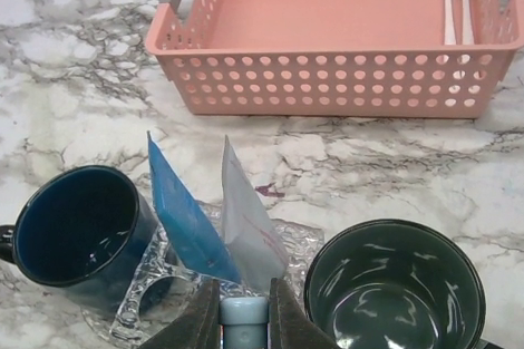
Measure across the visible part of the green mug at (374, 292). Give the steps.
Real size ≈ 9.0 cm
Edge pixels: (304, 291), (483, 294)
Size in pixels = sqrt((483 - 304)^2 + (294 - 291)^2) = 179 px
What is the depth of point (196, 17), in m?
0.436
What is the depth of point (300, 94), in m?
0.376
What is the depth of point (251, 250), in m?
0.202
